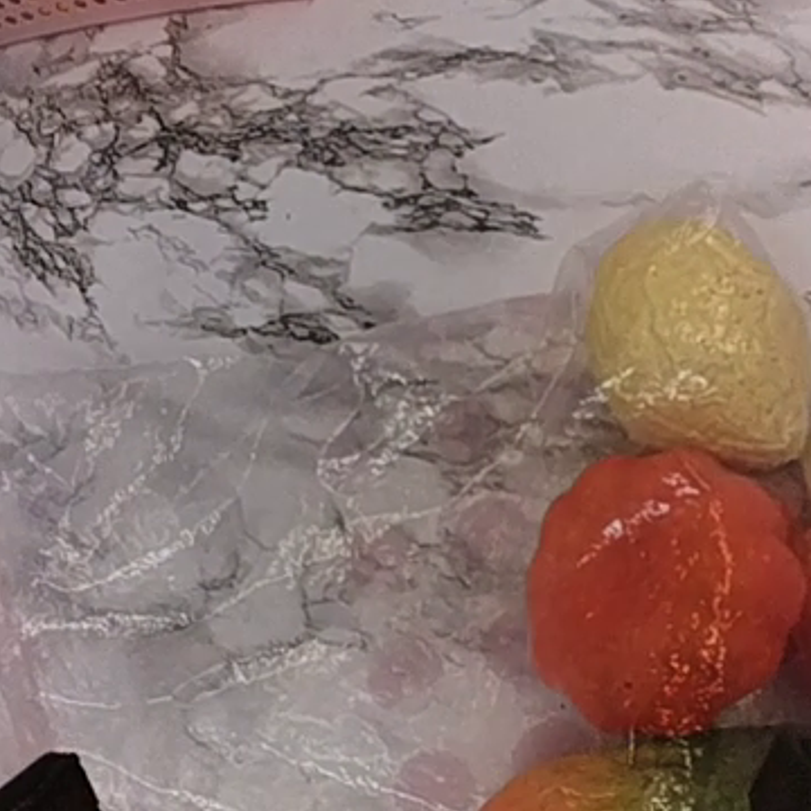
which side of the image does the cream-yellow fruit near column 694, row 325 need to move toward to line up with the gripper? left
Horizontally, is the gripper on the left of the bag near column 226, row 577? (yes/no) no
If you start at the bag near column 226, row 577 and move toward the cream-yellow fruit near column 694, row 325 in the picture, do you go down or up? up
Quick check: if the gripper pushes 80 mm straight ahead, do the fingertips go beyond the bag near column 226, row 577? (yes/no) no
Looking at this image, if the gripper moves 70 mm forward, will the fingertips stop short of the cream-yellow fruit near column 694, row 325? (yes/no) yes
